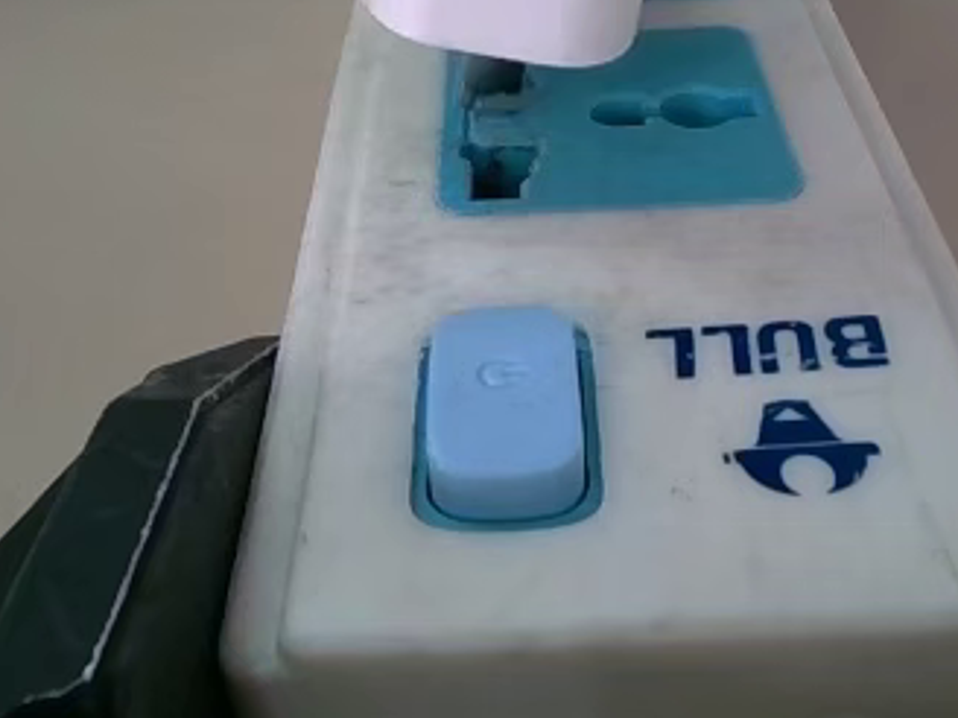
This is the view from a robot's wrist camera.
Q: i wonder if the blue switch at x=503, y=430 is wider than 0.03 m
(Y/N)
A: N
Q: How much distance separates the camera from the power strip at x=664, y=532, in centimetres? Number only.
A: 7.0
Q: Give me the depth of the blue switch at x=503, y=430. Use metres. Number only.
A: 0.073
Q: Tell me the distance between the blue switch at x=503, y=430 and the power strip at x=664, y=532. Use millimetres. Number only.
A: 12
